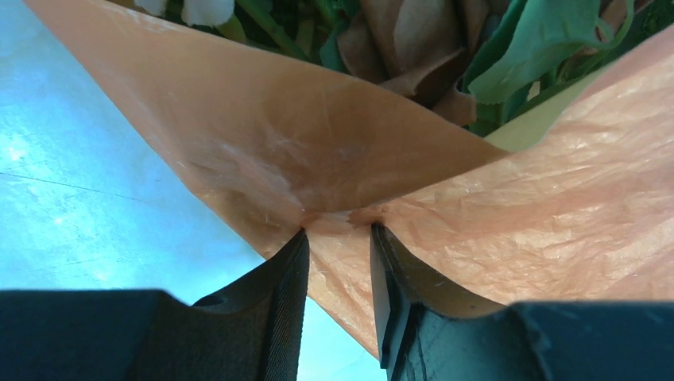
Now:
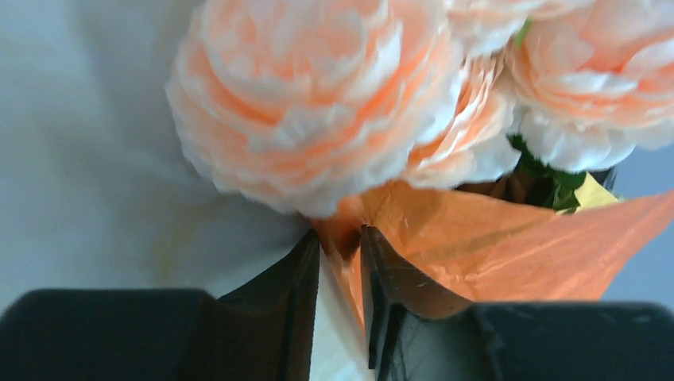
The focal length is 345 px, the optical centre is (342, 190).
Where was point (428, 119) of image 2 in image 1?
out of view
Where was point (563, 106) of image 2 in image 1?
out of view
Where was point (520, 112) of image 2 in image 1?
out of view
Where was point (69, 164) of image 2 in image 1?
out of view
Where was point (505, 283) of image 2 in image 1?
[498, 221]
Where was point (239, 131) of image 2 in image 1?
out of view
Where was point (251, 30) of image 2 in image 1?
out of view
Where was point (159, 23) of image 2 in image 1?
out of view
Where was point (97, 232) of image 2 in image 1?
out of view
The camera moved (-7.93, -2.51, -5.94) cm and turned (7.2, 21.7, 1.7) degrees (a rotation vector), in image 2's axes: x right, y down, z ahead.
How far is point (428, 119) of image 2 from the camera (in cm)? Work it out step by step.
In image 1: out of view, so can't triangulate
Depth by eye ≈ 9.0 cm
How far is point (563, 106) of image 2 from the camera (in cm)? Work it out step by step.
In image 1: out of view, so can't triangulate
Depth by eye ≈ 10.7 cm
